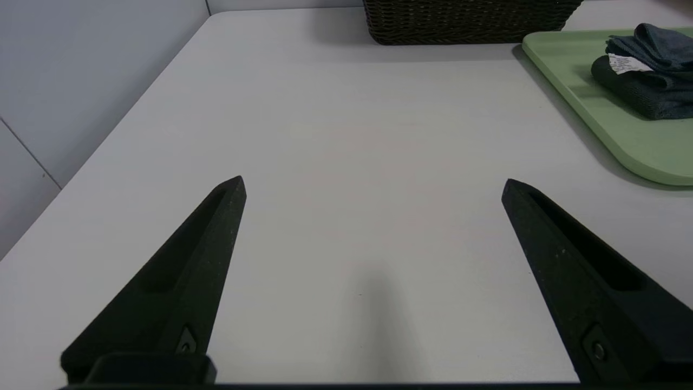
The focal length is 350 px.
**Question:** How far away does the spot at <344, 40> sit from the point where this was shot? Report lengths in m. Just the number.
**Answer:** 0.450

**Question:** Please tell me the depth of the spot at <138, 310> as seen from the camera. Report lengths in m. Just the number.
**Answer:** 0.069

**Question:** Depth order question: does the spot at <281, 265> come after the towel seen at <647, 70> going away from the camera? Answer yes or no.
**Answer:** No.

**Question:** In terms of depth, which comes first from the camera: the spot at <231, 108> or the spot at <287, 364>?
**Answer:** spot at <287, 364>

**Question:** Let me know whether the spot at <475, 293> is farther from the camera than 0.37 m. Answer yes or no.
**Answer:** No.

**Question:** the depth at the spot at <433, 101>? Report lengths in m. Just the number.
**Answer:** 0.337

